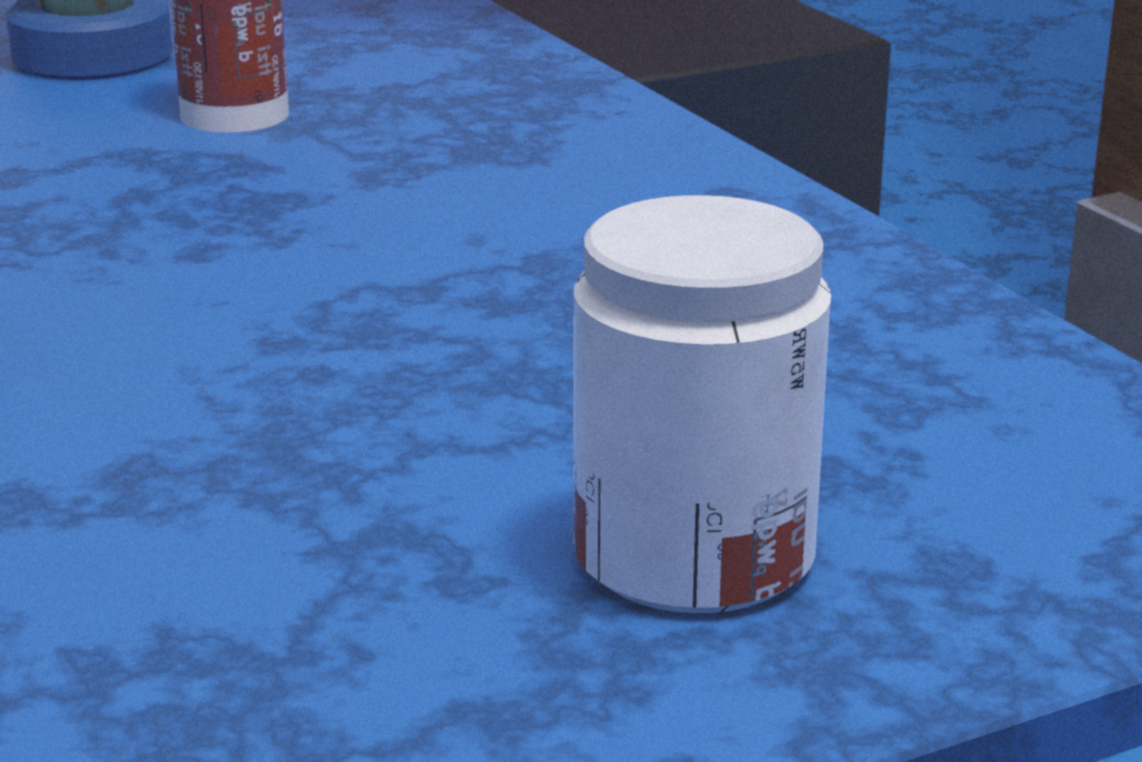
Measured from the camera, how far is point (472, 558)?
0.741 metres

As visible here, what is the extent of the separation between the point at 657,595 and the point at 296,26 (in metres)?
0.759

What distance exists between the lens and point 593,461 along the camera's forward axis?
0.699 meters

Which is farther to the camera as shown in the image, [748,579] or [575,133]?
[575,133]

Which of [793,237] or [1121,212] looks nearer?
[793,237]

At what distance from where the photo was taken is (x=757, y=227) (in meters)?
0.694

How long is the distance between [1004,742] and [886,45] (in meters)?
1.512

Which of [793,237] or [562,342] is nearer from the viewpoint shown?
[793,237]

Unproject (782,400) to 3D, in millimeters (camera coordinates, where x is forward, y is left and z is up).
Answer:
(675, -69, -6)

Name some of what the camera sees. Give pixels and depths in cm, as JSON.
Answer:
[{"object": "jar", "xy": [699, 401], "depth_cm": 66.6}]

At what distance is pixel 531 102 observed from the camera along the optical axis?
3.993 ft

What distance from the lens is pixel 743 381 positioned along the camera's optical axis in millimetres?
665

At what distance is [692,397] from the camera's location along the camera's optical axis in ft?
2.185

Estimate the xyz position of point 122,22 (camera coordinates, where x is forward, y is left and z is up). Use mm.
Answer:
(1249, 271, 216)

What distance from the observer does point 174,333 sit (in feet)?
3.013

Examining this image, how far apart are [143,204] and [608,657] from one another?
0.481 metres

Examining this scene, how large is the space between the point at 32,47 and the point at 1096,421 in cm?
71.2

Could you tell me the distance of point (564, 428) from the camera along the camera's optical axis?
834 millimetres
